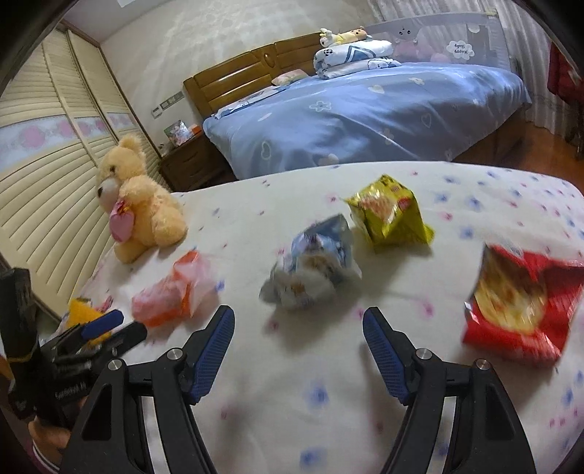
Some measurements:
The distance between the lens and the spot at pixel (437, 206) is 6.5 inches.
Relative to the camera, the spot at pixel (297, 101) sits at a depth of 16.4 inches.
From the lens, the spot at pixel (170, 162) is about 64.2 inches away.
